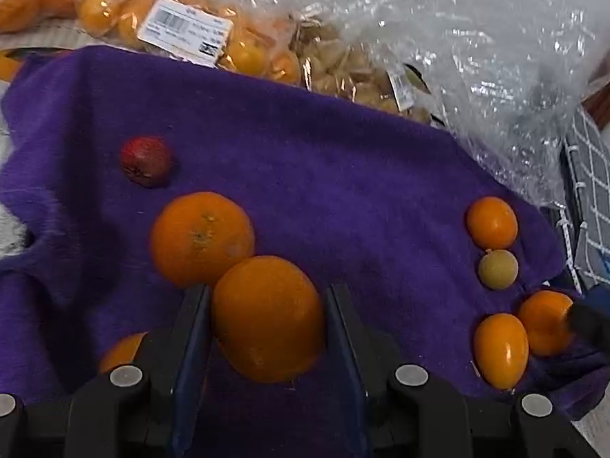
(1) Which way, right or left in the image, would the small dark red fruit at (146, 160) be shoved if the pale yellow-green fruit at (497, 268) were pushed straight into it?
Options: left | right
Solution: left
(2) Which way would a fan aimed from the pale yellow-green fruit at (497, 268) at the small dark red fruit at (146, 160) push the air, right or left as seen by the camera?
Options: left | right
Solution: left
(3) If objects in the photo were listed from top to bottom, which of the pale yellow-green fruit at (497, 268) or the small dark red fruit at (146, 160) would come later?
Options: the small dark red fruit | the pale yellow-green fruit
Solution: the pale yellow-green fruit
